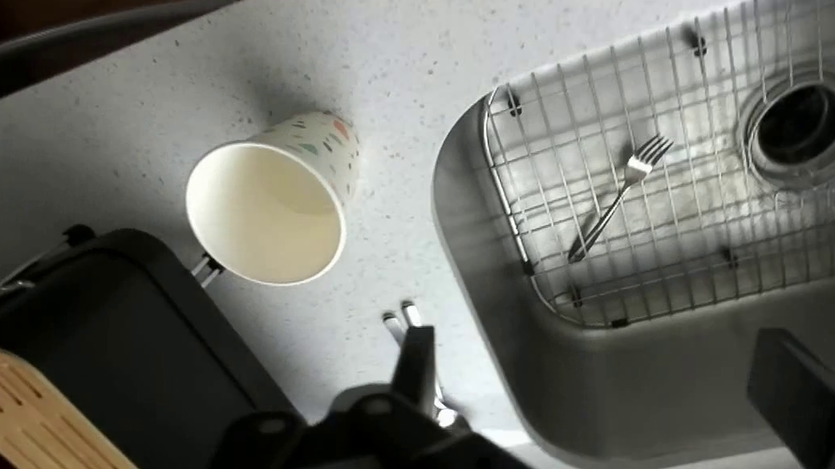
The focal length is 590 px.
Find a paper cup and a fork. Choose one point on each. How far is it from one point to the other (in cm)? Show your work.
Paper cup: pixel (272, 184), depth ≈ 39.7 cm
Fork: pixel (646, 156), depth ≈ 62.1 cm
Difference across the image ≈ 32.3 cm
Depth difference = 62.1 − 39.7 = 22.4 cm
Total distance = √(difference across the image² + depth difference²) = √(32.3² + 22.4²) = 39.3 cm
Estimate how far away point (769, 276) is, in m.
0.712
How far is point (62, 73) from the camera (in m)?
0.400
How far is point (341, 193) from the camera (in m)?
0.334
